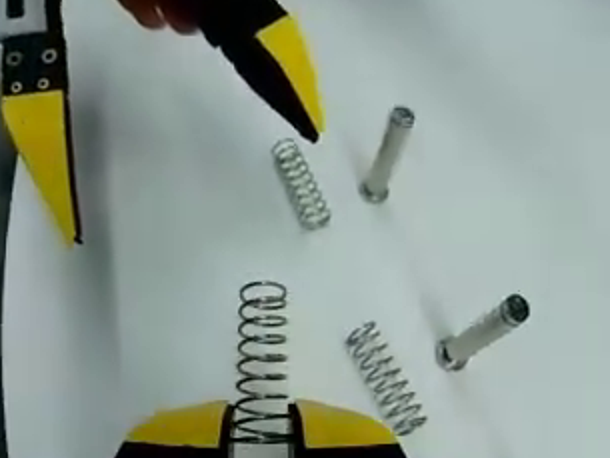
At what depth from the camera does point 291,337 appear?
0.183 meters

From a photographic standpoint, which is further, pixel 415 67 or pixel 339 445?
pixel 415 67

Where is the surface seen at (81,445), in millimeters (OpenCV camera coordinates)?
(-89, 91, 141)

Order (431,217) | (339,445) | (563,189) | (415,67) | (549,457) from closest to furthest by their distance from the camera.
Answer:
1. (339,445)
2. (549,457)
3. (431,217)
4. (563,189)
5. (415,67)

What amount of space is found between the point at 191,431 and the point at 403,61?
12.15 inches

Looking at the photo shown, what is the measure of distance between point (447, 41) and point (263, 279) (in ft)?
0.952

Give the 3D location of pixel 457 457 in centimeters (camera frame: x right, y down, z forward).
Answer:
(7.0, 9.9, 16.0)

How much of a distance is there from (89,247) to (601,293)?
0.299 metres

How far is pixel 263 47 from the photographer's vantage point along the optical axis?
0.484 ft

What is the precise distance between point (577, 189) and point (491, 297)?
13.5 centimetres

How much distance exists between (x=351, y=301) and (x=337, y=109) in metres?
0.133

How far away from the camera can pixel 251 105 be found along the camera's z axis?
0.859 ft

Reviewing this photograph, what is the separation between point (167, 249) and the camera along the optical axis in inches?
7.77

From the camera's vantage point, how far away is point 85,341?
16.6cm

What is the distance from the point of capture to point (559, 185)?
0.265 m

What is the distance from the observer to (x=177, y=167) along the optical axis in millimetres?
226

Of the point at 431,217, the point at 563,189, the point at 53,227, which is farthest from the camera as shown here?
the point at 563,189

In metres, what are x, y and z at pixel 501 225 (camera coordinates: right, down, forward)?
(0.118, -0.002, 0.235)

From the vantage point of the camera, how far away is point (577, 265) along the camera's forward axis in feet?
0.747

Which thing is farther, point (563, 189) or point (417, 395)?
point (563, 189)

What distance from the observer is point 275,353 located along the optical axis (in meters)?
0.177

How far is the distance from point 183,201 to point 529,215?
0.209 metres
